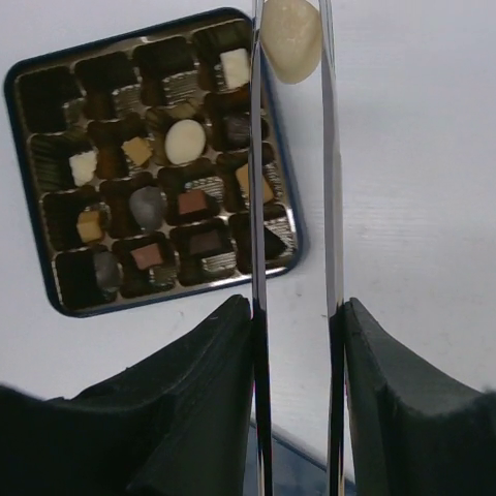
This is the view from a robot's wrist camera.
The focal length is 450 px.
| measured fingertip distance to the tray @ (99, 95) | 28.2 cm |
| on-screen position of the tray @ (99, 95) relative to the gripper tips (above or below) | above |
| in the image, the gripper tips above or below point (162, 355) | above |
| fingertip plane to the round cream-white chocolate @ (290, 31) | 6.8 cm |
